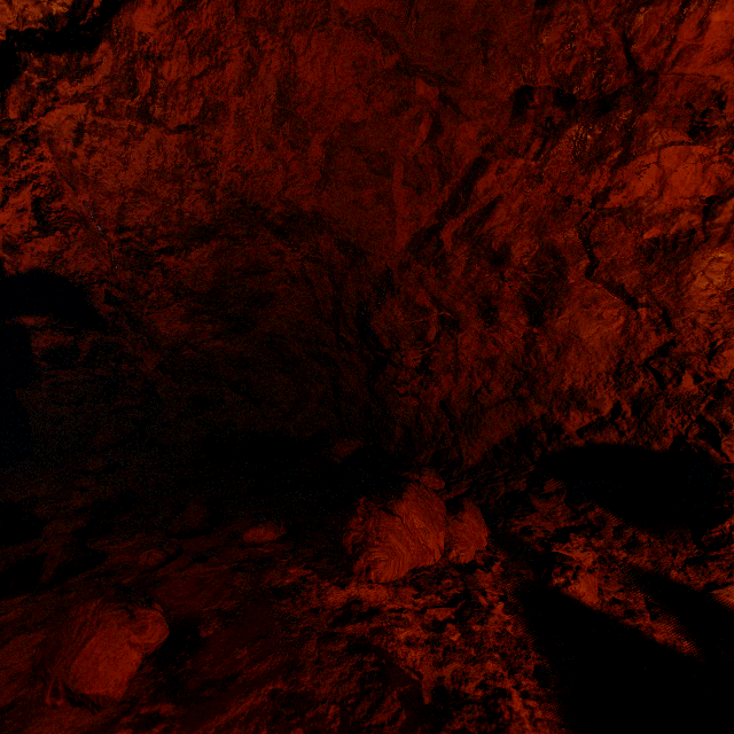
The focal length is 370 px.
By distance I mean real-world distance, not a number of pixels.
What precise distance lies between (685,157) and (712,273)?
0.48 metres

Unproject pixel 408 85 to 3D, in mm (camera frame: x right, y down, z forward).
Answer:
(200, -1346, 1754)

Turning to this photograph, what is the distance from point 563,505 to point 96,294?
301 cm

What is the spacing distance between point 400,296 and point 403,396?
559 mm

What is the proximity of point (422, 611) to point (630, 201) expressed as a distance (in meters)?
1.76

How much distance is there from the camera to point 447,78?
1.69 meters

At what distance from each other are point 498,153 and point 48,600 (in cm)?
249

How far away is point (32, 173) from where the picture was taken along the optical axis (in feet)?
7.02

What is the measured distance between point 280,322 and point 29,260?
1633 millimetres

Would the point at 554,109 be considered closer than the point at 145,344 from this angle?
Yes

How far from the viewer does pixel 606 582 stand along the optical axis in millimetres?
1199

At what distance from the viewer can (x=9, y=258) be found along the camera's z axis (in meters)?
2.37

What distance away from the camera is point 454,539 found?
4.19 ft

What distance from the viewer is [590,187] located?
1.61 metres

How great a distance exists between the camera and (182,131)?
1899mm

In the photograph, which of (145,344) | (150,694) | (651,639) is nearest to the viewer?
(150,694)

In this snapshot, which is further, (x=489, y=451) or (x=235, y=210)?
(x=235, y=210)

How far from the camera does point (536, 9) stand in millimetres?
1529

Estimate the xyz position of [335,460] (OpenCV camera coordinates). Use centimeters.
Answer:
(-18, 53, 207)

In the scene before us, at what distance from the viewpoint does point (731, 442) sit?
133 cm

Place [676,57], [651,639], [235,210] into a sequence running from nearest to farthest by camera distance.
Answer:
1. [651,639]
2. [676,57]
3. [235,210]

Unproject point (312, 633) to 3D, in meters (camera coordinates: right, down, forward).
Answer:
(-0.14, 0.68, 0.93)
